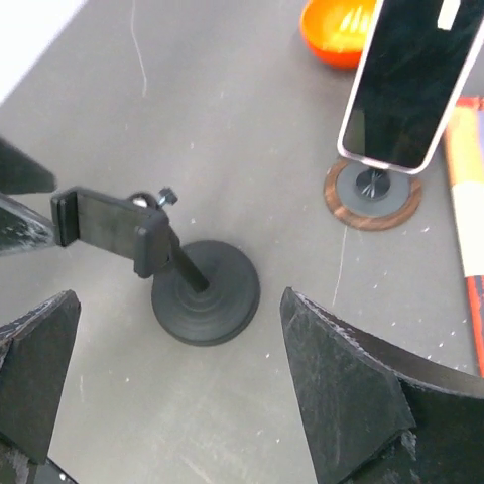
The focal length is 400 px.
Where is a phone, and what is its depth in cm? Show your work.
Pixel: (424, 44)
Endpoints: (361, 58), (460, 91)
Apparent size = √((460 - 361)² + (91 - 58)²) = 104 px
Physical size ≈ 7.7 cm
Distance from the camera = focal length × physical size / apparent size = 400 × 7.7 / 104 = 29.6 cm
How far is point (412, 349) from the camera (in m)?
0.34
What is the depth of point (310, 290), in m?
0.39
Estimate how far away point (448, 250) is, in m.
0.37
